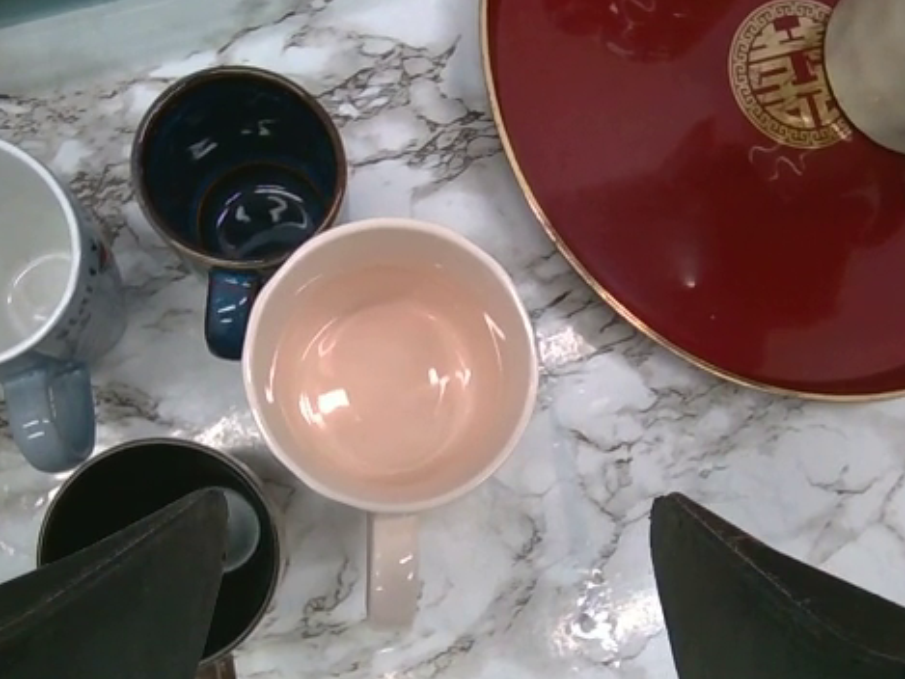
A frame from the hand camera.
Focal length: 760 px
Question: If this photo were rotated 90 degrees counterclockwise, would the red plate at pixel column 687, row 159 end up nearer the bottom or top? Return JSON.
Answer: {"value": "top"}

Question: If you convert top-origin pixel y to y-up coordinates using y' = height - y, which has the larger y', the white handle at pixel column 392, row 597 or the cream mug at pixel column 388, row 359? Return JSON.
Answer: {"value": "the cream mug"}

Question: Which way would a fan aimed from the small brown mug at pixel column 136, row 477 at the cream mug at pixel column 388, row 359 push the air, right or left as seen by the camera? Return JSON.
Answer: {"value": "right"}

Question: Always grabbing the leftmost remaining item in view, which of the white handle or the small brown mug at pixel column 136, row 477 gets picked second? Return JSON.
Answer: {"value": "the white handle"}

